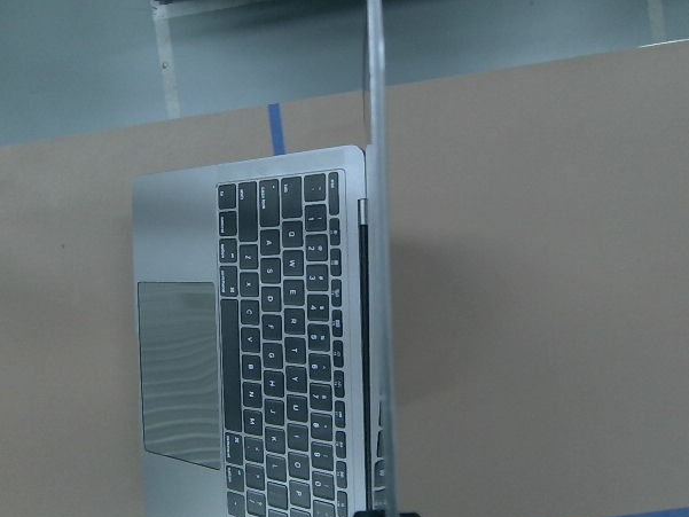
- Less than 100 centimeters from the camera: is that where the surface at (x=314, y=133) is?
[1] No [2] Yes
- 2
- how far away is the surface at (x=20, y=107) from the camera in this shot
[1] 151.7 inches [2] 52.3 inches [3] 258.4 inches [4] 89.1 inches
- 2
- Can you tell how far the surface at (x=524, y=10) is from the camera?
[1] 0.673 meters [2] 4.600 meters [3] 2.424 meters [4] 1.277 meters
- 4
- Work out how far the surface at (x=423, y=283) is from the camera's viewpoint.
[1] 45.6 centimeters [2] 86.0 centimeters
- 1
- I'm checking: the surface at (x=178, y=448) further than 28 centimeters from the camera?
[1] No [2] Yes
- 2
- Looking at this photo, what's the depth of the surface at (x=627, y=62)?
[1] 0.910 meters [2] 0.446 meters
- 2
